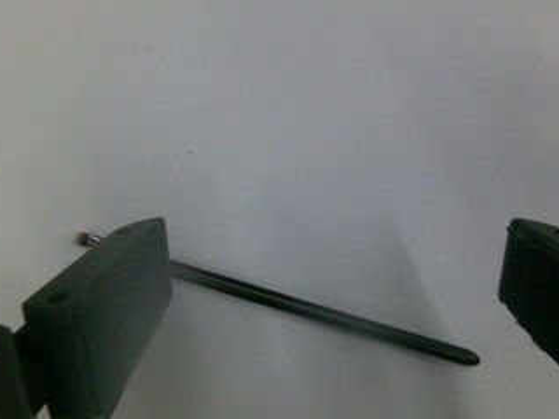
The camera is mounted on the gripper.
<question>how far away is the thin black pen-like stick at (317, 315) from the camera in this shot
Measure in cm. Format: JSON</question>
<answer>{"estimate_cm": 13.6}</answer>
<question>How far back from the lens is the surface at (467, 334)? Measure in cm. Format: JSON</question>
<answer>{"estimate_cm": 13.4}</answer>
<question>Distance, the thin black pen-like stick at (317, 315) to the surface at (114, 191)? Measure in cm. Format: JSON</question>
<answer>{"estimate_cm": 9.0}</answer>
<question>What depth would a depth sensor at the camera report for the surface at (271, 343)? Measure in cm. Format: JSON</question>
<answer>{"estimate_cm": 13.6}</answer>
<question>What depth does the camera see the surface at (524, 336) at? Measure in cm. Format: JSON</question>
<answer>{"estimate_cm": 13.3}</answer>
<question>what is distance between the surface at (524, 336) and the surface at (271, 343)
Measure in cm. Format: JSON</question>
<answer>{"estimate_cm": 9.3}</answer>
